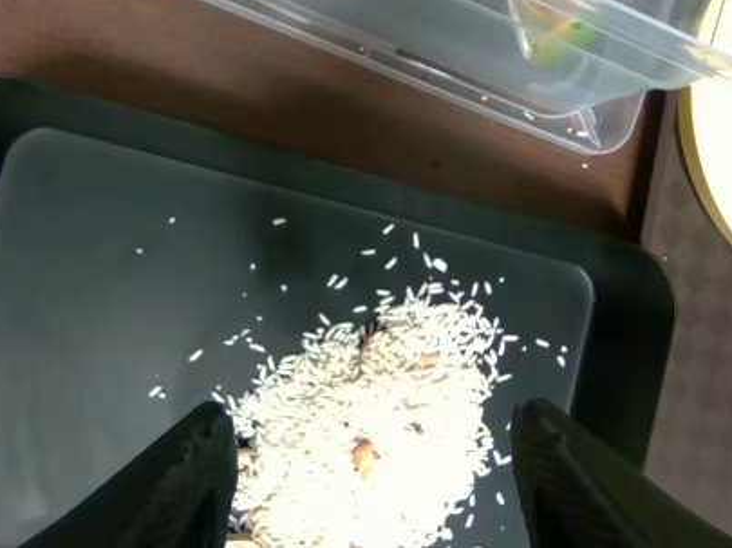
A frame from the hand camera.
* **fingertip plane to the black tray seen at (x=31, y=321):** 10.8 centimetres
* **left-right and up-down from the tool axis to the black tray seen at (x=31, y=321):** 12.4 centimetres to the left, 5.6 centimetres down
